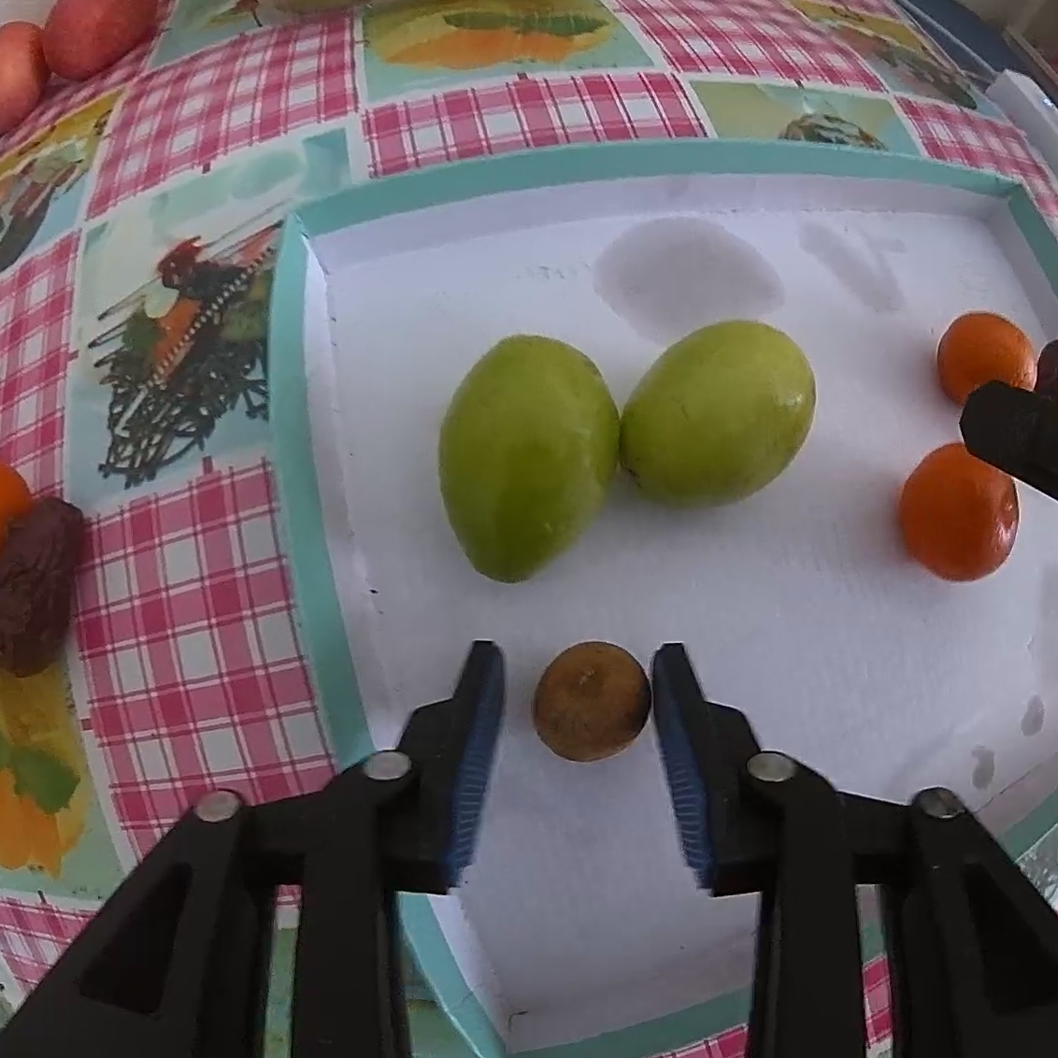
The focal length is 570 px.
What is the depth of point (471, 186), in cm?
14.0
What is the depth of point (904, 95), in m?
0.20
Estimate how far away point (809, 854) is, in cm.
5.7
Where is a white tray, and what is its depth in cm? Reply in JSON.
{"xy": [1000, 690], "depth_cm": 14.6}
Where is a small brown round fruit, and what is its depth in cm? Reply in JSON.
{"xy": [590, 707], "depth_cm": 11.0}
